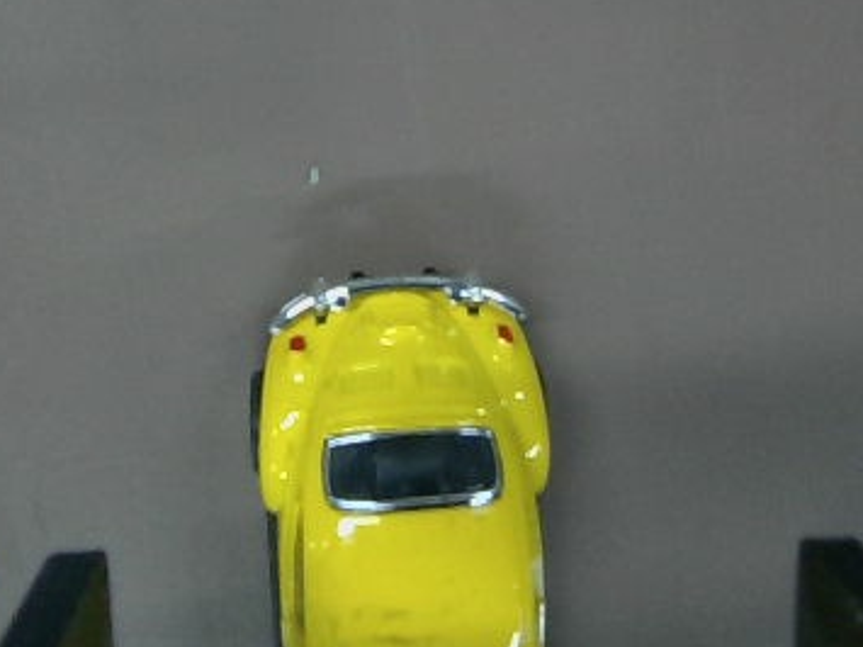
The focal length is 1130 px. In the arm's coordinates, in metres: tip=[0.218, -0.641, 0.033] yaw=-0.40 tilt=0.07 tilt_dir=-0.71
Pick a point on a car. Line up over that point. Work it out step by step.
Car: pixel (397, 402)
Going straight down, the gripper lands at: (439, 548)
Error right in the picture ~ -0.005 m
Error up in the picture ~ 0.020 m
Picture right, in the arm's axes = (cos(yaw), sin(yaw)) = (cos(-0.40), sin(-0.40)) = (0.921, -0.389)
Picture up, in the arm's axes = (-sin(yaw), cos(yaw)) = (0.389, 0.921)
Move = error right * picture right + error up * picture up = -0.005 * (0.921, -0.389) + 0.020 * (0.389, 0.921) = (0.003, 0.020) m
Goal = tip + move = (0.218, -0.641) + (0.003, 0.020) = (0.221, -0.621) m
Distance to move = sqrt(0.003**2 + 0.020**2) = 0.02022 m
Lined up before moving (within 0.02 m)? 0.02022 >= 0.02, so no
